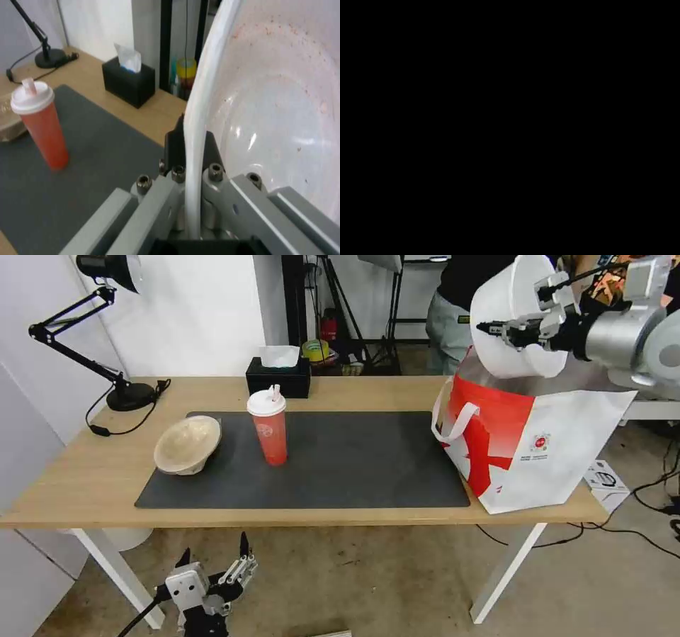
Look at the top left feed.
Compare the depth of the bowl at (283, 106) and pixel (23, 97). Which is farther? Pixel (23, 97), I'd say.
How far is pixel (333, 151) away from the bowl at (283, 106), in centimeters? Roughly 5.2cm in a straight line.
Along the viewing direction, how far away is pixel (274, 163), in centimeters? I'd estimate 18.0cm.
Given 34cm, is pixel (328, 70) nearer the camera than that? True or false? true
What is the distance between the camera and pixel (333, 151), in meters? About 0.160m from the camera.
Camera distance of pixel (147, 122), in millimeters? Pixel (147, 122) sits about 687mm away.
